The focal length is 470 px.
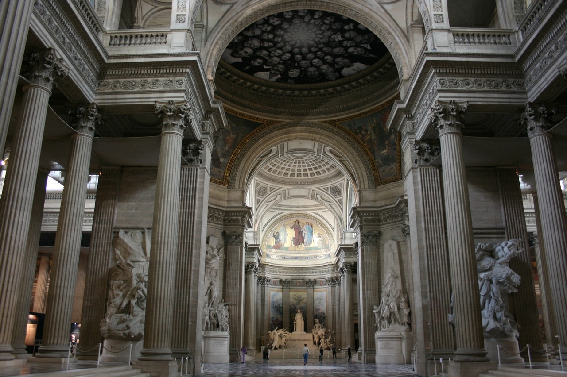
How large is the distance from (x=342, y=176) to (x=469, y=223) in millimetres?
25707

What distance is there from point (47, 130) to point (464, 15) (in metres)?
14.4

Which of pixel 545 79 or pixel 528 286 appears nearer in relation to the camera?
pixel 545 79

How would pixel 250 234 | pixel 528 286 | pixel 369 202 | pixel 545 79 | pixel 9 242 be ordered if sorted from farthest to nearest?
pixel 250 234
pixel 369 202
pixel 528 286
pixel 545 79
pixel 9 242

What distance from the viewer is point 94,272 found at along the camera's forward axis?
1511cm

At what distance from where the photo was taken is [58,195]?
26750 mm

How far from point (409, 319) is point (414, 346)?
4992mm

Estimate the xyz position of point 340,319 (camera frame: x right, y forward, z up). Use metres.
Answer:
(4.79, 39.75, -11.05)

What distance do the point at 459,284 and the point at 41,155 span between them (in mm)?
12995

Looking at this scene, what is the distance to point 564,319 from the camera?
11086 millimetres

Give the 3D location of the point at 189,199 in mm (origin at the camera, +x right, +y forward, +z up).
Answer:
(-2968, 14969, -344)

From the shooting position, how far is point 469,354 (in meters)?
11.4

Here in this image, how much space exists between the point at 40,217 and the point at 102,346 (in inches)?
176

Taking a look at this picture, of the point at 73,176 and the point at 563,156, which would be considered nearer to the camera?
the point at 73,176

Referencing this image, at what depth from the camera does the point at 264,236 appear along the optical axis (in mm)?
45281

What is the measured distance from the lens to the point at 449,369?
38.7 feet

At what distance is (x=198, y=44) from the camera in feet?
55.0

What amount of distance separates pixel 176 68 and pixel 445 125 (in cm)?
774

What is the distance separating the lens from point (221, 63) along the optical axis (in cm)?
2653

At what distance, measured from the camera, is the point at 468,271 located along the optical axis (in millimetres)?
11805

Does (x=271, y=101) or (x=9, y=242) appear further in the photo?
(x=271, y=101)

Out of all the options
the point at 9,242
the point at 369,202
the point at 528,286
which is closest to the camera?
the point at 9,242

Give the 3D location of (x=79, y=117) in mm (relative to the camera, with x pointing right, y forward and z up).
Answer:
(-5673, 13141, 1990)
